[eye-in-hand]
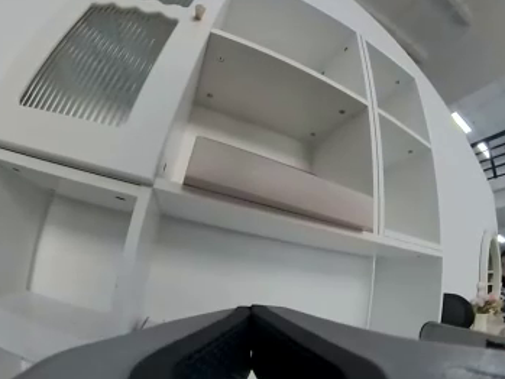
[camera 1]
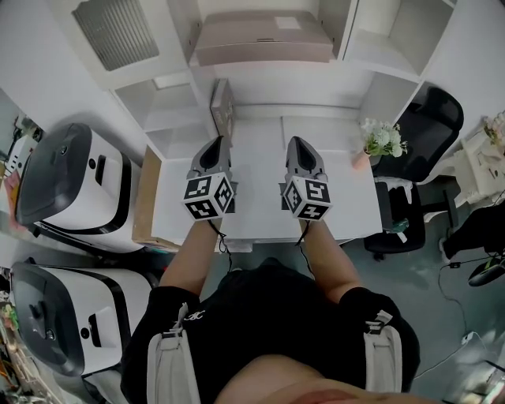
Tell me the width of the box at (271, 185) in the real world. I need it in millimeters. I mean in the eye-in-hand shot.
65 millimeters
